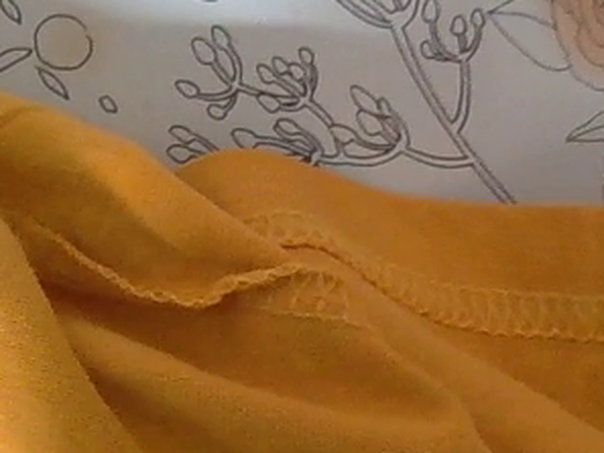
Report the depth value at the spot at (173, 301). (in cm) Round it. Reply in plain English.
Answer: The spot at (173, 301) sits 10 cm from the camera.
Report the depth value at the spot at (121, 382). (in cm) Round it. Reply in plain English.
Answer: The spot at (121, 382) sits 10 cm from the camera.
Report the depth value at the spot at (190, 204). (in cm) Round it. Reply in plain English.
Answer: The spot at (190, 204) sits 11 cm from the camera.
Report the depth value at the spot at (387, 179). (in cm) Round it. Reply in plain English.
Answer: The spot at (387, 179) sits 13 cm from the camera.
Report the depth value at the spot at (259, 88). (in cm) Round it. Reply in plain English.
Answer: The spot at (259, 88) sits 13 cm from the camera.
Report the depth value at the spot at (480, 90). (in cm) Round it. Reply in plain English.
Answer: The spot at (480, 90) sits 13 cm from the camera.
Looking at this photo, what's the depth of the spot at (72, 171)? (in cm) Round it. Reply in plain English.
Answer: From the lens, the spot at (72, 171) is about 11 cm away.
